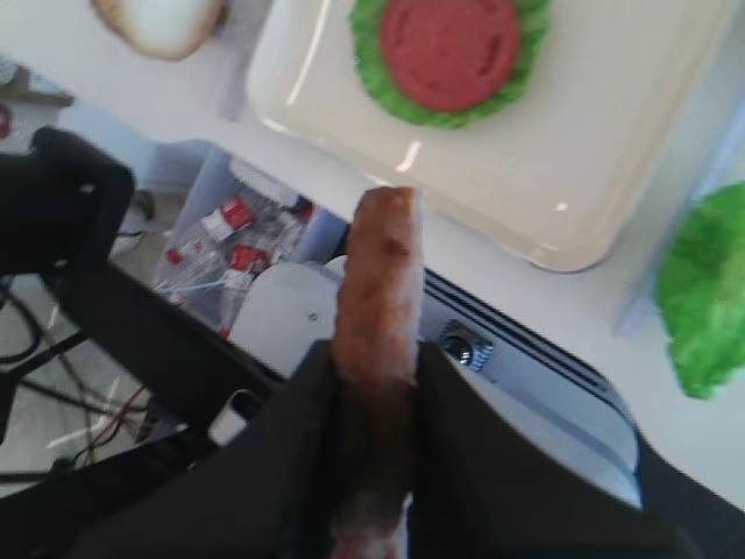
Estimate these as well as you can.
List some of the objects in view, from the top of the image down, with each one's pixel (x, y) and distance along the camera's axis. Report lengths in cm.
green lettuce leaf: [367, 16]; 35.0 cm
bread bun: [165, 29]; 38.3 cm
red tomato slice: [444, 55]; 32.4 cm
white plastic tray: [553, 178]; 33.1 cm
clear plastic bin: [215, 182]; 126.0 cm
green lettuce leaf: [701, 291]; 28.0 cm

